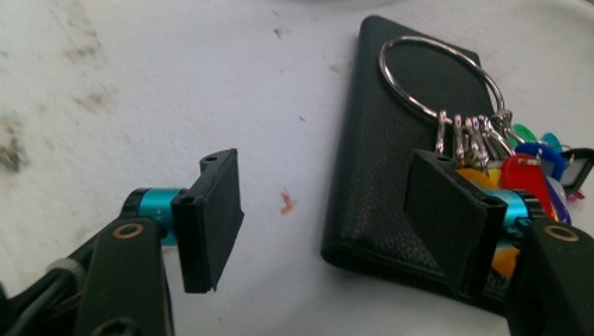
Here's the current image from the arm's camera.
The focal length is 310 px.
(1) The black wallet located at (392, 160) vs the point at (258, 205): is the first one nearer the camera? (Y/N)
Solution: N.
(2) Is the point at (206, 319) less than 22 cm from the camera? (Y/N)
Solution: Y.
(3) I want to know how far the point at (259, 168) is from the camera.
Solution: 14.8 cm.
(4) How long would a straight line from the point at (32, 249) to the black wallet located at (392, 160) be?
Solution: 15.6 cm.
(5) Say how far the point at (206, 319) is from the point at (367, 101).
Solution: 14.0 cm.
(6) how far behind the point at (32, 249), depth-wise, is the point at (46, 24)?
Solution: 6.6 cm.
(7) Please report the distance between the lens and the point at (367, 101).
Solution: 18.0 cm.
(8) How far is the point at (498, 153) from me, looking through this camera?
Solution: 17.9 cm.
